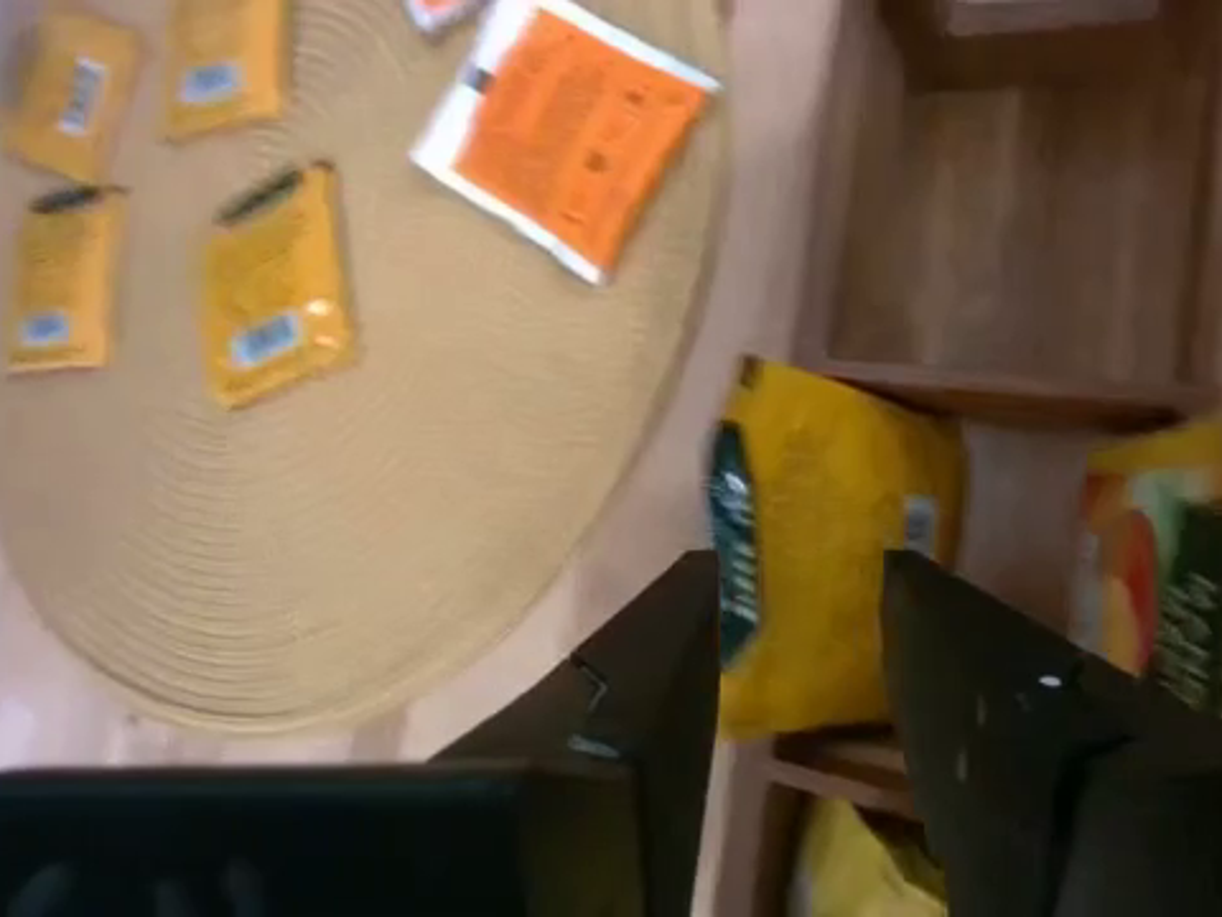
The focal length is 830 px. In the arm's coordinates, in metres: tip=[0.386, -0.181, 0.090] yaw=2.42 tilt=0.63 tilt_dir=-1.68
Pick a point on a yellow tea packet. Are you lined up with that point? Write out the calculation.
Yellow tea packet: at (59, 329)
Spot straight below the gripper: (878, 590)
Offset right in the image ~ -0.340 m
Offset up in the image ~ 0.099 m
Image right, in the arm's axes = (cos(yaw), sin(yaw)) = (cos(2.42), sin(2.42)) = (-0.751, 0.661)
Image up, in the arm's axes = (-sin(yaw), cos(yaw)) = (-0.661, -0.751)
Move = offset right * image right + offset up * image up = -0.340 * (-0.751, 0.661) + 0.099 * (-0.661, -0.751) = (0.190, -0.299) m
Target = tip + move = (0.386, -0.181) + (0.190, -0.299) = (0.576, -0.480) m
Length of the move = sqrt(0.190**2 + (-0.299)**2) = 0.354 m
Lined up (within 0.02 m)? 0.354 >= 0.02, so no
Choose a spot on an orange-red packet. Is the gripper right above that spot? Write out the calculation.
Orange-red packet: at (574, 103)
Spot straight below the gripper: (878, 590)
Offset right in the image ~ -0.095 m
Offset up in the image ~ 0.136 m
Image right, in the arm's axes = (cos(yaw), sin(yaw)) = (cos(2.42), sin(2.42)) = (-0.751, 0.661)
Image up, in the arm's axes = (-sin(yaw), cos(yaw)) = (-0.661, -0.751)
Move = offset right * image right + offset up * image up = -0.095 * (-0.751, 0.661) + 0.136 * (-0.661, -0.751) = (-0.019, -0.165) m
Target = tip + move = (0.386, -0.181) + (-0.019, -0.165) = (0.367, -0.346) m
Length of the move = sqrt((-0.019)**2 + (-0.165)**2) = 0.166 m
Lined up (within 0.02 m)? 0.166 >= 0.02, so no
